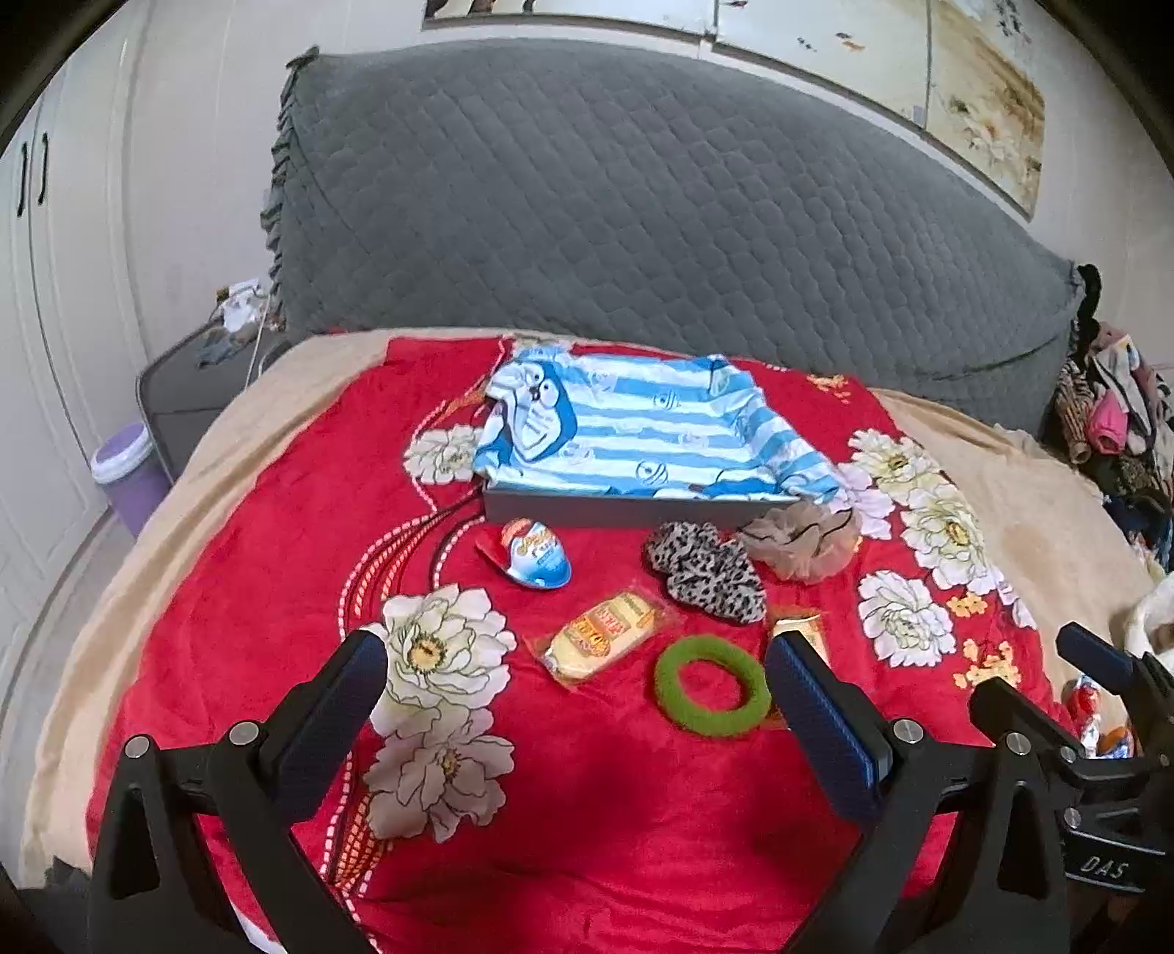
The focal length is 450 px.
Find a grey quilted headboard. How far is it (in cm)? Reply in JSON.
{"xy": [624, 213], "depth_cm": 65.1}
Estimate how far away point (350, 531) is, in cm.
34.8
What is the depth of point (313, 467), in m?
0.399
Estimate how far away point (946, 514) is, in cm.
41.0
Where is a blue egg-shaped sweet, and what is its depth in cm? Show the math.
Pixel: (534, 555)
Opposite edges: (534, 522), (537, 589)
Size in pixels = √((537 - 534)² + (589 - 522)²) = 67 px
Physical size ≈ 5.1 cm
Distance = focal length · physical size / size in pixels = 450 · 5.1 / 67 = 34.3 cm
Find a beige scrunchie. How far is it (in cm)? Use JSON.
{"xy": [804, 541], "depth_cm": 33.5}
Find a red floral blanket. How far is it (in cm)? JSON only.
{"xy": [279, 529], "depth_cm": 33.8}
